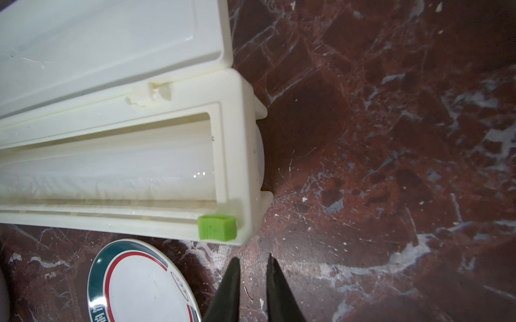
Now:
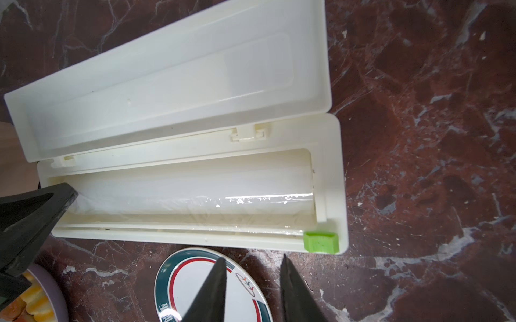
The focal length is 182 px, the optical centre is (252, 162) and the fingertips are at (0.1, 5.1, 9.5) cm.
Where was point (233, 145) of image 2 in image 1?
[135, 110]
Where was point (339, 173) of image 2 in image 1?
[240, 141]
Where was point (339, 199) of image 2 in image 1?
[241, 174]
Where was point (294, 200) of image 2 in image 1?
[201, 178]
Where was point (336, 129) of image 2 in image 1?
[238, 88]
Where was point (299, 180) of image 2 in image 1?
[202, 152]
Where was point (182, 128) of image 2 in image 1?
[91, 93]
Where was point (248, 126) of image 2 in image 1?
[142, 84]
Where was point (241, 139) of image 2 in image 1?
[139, 102]
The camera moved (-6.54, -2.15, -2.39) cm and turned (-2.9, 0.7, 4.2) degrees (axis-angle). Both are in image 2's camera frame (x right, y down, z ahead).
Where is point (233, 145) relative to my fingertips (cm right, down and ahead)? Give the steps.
Same point in image 1: (135, 110)
Lens distortion: small
Without the rotation = (135, 110) rotated by (2.9, -0.7, -4.2) degrees = (126, 108)
Shift in x = 126 - 233 = -107 px
Pixels from centre = 126 - 252 = -126 px
Depth = (focal length · move right - pixels from centre · move ahead) / shift = (182 · (-6.54) - (-126) · (-2.39)) / (-107) = (-1190.28 - 301.14) / (-107) = -1491.42 / (-107) = 13.9 cm
Right of the camera = (x - centre x) · depth / focal length = (233 - 252) · 13.9 / 182 = -1.5 cm
Down from the camera = (y - centre y) · depth / focal length = (145 - 162) · 13.9 / 182 = -1.3 cm
From the fingertips = (right, down, depth) - fingertips = (-1.5, -1.3, 13.9) - (0.1, 5.1, 9.5) = (-1.6, -6.4, 4.4) cm
Between the fingers? no
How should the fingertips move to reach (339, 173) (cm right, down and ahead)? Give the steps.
Same point in image 1: (240, 141)
Lens distortion: small
Without the rotation = (240, 141) rotated by (2.9, -0.7, -4.2) degrees = (236, 133)
Shift in x = 236 - 339 = -103 px
Pixels from centre = 236 - 252 = -16 px
Depth = (focal length · move right - pixels from centre · move ahead) / shift = (182 · (-6.54) - (-16) · (-2.39)) / (-103) = (-1190.28 - 38.24) / (-103) = -1228.52 / (-103) = 11.9 cm
Right of the camera = (x - centre x) · depth / focal length = (339 - 252) · 11.9 / 182 = 5.7 cm
Down from the camera = (y - centre y) · depth / focal length = (173 - 162) · 11.9 / 182 = 0.7 cm
From the fingertips = (right, down, depth) - fingertips = (5.7, 0.7, 11.9) - (0.1, 5.1, 9.5) = (5.6, -4.4, 2.4) cm
Between the fingers? no
